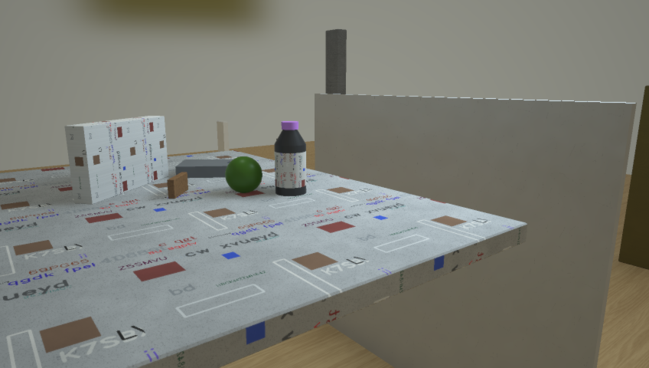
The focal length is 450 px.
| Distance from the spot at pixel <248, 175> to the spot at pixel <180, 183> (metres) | 0.126 |
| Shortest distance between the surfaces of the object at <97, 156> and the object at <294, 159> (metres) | 0.268 |
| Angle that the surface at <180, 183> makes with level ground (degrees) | 90 |
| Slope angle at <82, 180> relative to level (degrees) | 90 |
